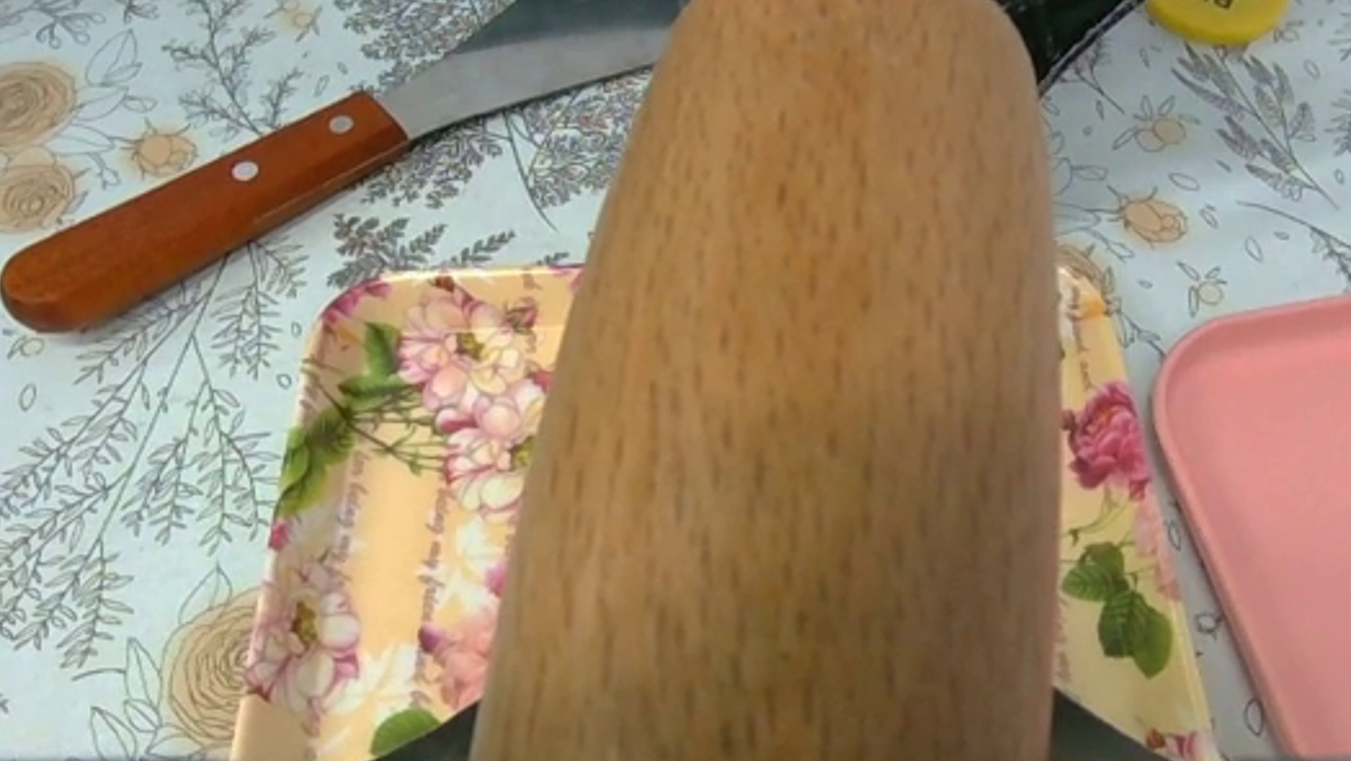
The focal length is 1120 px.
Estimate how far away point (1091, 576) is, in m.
0.280
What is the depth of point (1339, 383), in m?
0.307
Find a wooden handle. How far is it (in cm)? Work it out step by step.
Location: (125, 254)
Edge pixels: (10, 310), (397, 128)
Span in pixels = sqrt((397 - 10)^2 + (310 - 128)^2) = 428 px
Actual span: about 11.4 cm
Depth = focal length * actual span / span in pixels = 1120 * 11.4 / 428 = 29.8 cm
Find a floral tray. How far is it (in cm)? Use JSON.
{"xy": [434, 346], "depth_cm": 30.5}
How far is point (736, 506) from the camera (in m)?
0.063
